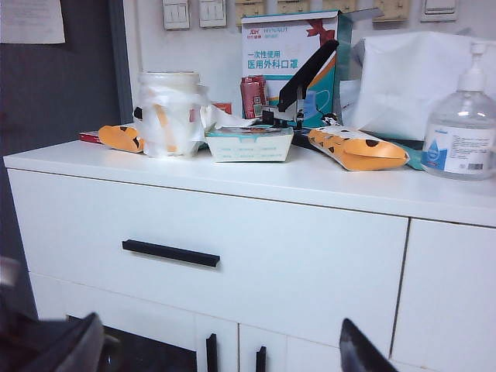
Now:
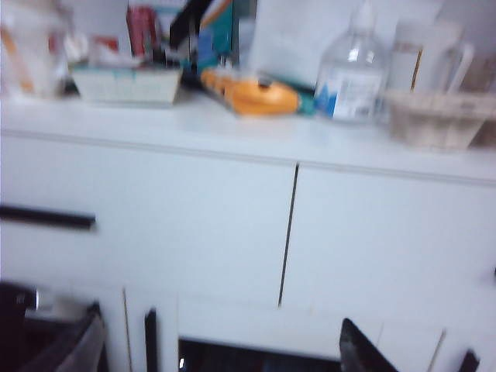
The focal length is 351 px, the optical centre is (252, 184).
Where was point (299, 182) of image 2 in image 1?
[411, 234]
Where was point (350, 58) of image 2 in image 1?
[460, 116]
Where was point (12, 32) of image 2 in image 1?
[165, 107]
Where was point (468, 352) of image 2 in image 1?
out of view
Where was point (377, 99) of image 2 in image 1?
[491, 155]
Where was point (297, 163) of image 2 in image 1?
[410, 216]
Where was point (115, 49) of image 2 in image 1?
[230, 112]
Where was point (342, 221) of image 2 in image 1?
[458, 276]
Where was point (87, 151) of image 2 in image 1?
[219, 201]
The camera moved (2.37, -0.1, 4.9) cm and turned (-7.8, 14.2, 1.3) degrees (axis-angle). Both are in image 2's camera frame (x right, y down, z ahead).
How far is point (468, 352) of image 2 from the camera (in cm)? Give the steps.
Match in image 1: out of view, so can't triangulate
Estimated depth ≈ 42.3 cm
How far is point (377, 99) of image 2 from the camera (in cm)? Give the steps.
Match in image 1: (491, 155)
Lens distortion: small
Without the rotation = (491, 155) rotated by (7.8, -14.2, -1.3) degrees = (382, 108)
Shift in y = 108 − 99 = 9 px, too small to triangulate
Estimated depth ≈ 43.2 cm
